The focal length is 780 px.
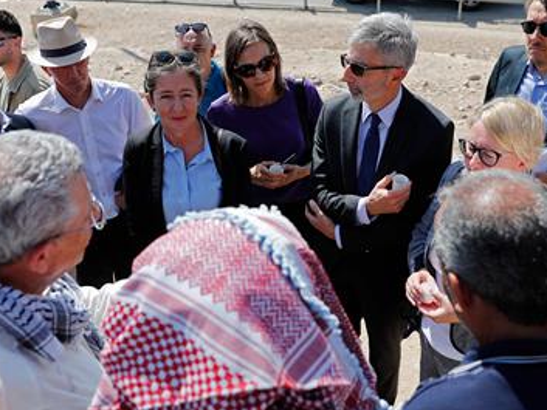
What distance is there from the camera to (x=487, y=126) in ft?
11.4

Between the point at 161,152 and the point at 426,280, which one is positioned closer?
the point at 426,280

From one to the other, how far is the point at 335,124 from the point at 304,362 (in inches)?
104

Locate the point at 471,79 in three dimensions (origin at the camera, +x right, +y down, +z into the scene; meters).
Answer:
(2.85, -1.80, 11.17)

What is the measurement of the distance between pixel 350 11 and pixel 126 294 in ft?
53.0

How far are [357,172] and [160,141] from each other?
3.50 feet

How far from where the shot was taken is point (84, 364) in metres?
2.36

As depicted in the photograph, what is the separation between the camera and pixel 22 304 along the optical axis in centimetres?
221

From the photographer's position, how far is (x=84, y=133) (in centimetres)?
485

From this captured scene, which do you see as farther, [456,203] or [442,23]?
[442,23]

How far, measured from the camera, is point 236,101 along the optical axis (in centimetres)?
477

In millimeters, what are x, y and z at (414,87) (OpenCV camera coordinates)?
(1989, -1661, 10991)

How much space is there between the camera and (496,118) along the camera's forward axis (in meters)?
3.47

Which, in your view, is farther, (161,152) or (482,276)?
(161,152)

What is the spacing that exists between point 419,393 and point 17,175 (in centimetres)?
122

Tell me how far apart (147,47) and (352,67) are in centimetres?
1057

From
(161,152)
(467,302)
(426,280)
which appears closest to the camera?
(467,302)

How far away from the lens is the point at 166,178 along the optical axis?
421 centimetres

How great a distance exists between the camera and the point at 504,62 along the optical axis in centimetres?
527

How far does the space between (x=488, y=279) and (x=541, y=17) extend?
3394 mm

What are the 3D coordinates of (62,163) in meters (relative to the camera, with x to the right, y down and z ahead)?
(-0.60, -0.12, 2.23)

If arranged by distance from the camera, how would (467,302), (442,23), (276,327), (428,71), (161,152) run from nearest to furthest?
(276,327)
(467,302)
(161,152)
(428,71)
(442,23)

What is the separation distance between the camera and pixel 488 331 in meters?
2.02
